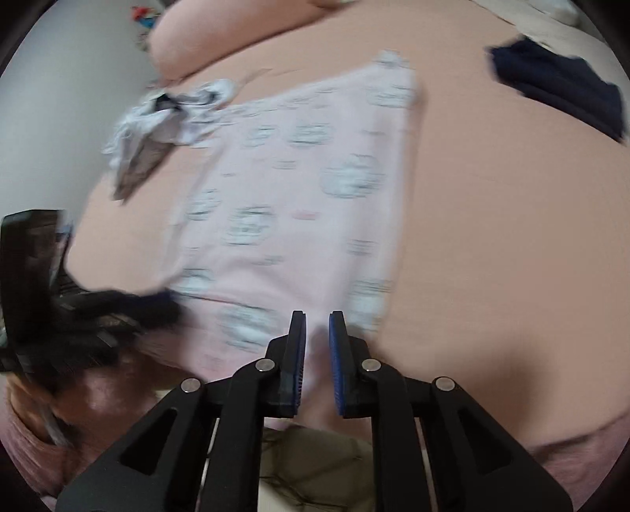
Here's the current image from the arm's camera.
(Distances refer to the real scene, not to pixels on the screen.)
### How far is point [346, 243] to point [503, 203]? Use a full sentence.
distance from point [346, 243] to point [503, 203] is roughly 10.5 cm

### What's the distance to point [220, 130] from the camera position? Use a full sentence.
The z-distance from the camera to point [220, 130] is 26.3 cm.

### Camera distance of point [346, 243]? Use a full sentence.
Looking through the camera, point [346, 243] is about 13.2 cm away.

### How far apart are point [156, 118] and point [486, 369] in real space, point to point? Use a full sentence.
Between point [156, 118] and point [486, 369], the distance is 50.0 cm.

